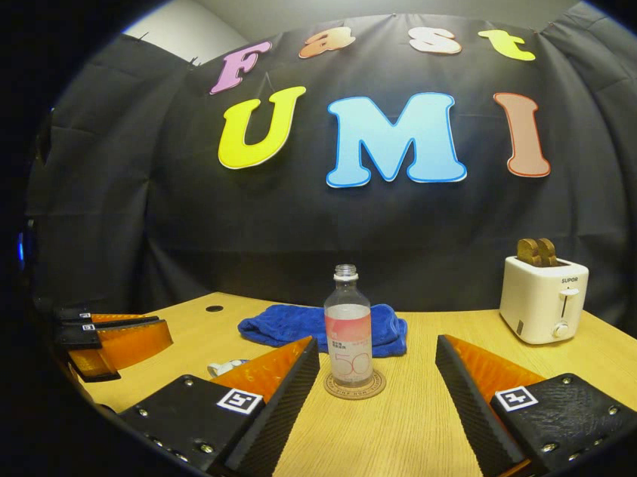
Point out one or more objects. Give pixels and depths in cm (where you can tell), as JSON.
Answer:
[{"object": "white toaster", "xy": [544, 300], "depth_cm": 24.3}, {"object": "round coaster", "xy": [354, 386], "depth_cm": 28.3}, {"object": "teapot", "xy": [225, 367]}, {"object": "clear water bottle", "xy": [348, 330]}]

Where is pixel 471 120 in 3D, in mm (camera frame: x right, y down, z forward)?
(382, -366, 484)

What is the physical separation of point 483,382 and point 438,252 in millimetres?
518

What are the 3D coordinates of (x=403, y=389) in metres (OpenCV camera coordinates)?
(0.104, 0.241, 0.265)

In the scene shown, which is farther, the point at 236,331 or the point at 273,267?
the point at 273,267

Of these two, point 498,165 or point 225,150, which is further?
point 225,150

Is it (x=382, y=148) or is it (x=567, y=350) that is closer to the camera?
(x=567, y=350)

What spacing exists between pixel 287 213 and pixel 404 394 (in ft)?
1.87

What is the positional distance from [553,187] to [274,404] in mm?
728

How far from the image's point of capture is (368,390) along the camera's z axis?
0.27 m

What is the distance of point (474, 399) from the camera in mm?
62

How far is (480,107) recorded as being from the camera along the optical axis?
47.0 centimetres

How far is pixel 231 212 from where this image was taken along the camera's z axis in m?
0.77

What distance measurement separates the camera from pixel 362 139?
1.952 feet

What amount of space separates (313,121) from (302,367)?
2.344 feet

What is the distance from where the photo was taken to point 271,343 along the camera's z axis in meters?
0.45

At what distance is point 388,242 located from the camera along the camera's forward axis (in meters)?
0.58

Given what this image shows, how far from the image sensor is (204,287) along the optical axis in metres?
0.84
